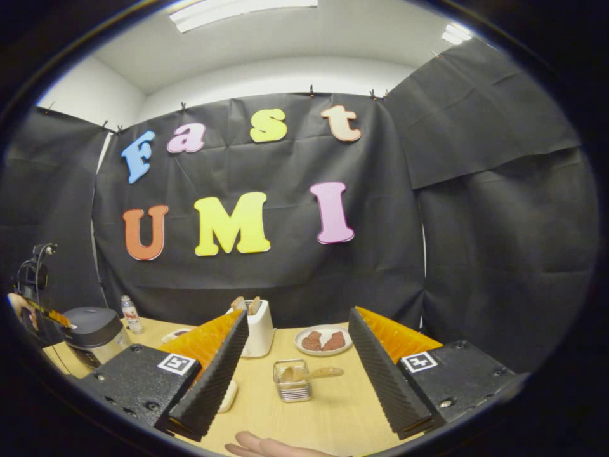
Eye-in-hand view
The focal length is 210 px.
(1) The plate at (323,341) and the surface at (432,300): which is further from the camera?
Solution: The surface at (432,300).
(2) The surface at (288,145) closer than the toaster at (257,327)? Return a boolean.
Solution: False
(3) The surface at (448,283) or the surface at (197,171): which one is nearer the camera?
Solution: The surface at (448,283).
(4) is the surface at (353,188) more distant from the lens than the surface at (384,365)
Return a boolean.
Solution: True
(5) How far from the camera would you say the surface at (339,237) is? A rough figure will do.
Solution: About 85 cm.
(6) Distance, the surface at (384,365) to the toaster at (257,327)? A rough figure will do.
Solution: About 52 cm.
